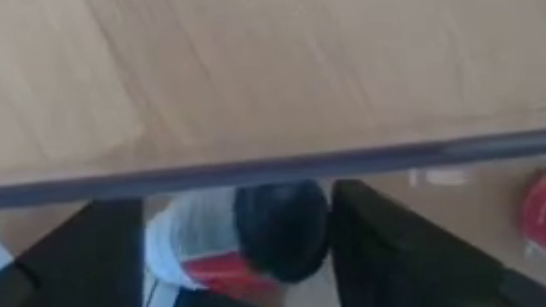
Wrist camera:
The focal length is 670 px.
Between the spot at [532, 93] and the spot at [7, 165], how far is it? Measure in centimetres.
I get 11.6 centimetres.

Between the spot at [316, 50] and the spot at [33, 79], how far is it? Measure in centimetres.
I get 6.3 centimetres.

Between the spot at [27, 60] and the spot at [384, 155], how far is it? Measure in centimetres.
I get 8.1 centimetres.

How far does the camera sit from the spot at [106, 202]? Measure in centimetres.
The camera is 9.1 centimetres from the spot at [106, 202].

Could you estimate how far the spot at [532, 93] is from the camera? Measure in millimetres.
It's roughly 149 millimetres from the lens.

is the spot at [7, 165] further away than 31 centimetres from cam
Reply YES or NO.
NO

